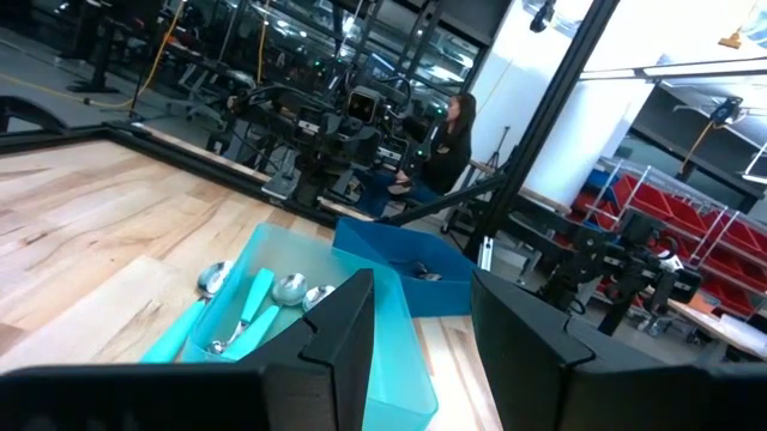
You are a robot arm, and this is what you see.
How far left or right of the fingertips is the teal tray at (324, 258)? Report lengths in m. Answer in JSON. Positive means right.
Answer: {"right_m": -0.092}
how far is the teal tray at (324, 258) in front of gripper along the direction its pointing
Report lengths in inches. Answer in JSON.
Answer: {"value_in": 13.8}
